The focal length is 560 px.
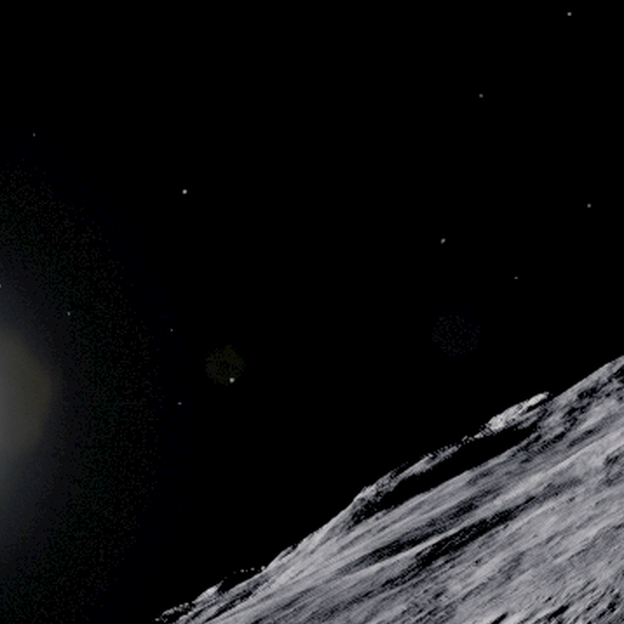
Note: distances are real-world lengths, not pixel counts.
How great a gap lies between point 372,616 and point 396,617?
3973mm

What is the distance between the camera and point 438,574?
118 feet

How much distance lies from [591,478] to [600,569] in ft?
93.0

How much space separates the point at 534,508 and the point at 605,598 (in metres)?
28.9

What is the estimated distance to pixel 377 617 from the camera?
31.6 meters

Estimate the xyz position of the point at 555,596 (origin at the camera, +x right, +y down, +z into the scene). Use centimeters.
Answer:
(927, 1101, 2018)

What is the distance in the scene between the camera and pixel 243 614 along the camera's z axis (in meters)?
67.9

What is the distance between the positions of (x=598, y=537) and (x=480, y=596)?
6.22 metres

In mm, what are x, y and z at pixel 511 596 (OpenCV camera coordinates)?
(8595, 12435, 22838)

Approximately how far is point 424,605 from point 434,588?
3315mm

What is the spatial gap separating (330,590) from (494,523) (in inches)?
642

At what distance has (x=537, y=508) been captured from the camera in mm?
43473

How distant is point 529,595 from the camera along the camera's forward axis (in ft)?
71.8

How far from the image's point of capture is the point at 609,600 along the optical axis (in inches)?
681

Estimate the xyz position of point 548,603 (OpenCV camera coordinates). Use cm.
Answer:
(885, 1108, 1982)

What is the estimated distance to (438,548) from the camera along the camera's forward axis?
45.8 m

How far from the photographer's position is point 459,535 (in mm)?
46870

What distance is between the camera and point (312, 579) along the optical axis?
252 ft
